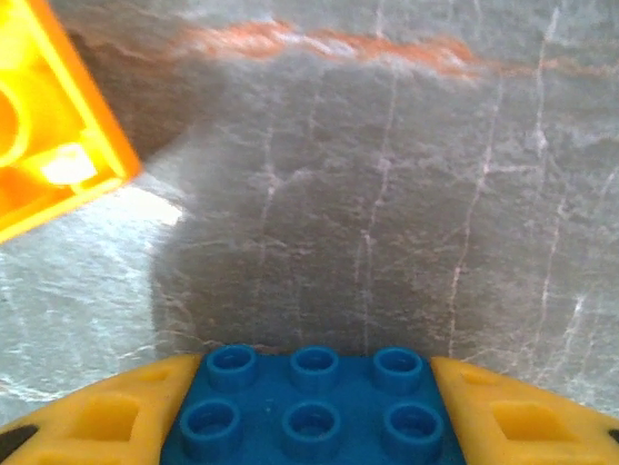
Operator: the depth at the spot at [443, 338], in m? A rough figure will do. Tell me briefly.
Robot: From where the picture was taken, the spot at [443, 338] is about 0.09 meters away.
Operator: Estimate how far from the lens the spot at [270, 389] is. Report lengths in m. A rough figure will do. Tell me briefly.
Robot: Measured from the camera, the spot at [270, 389] is 0.08 meters away.
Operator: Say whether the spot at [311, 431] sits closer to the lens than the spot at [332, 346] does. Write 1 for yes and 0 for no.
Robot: 1
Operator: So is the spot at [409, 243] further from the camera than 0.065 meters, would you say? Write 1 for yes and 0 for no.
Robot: 1
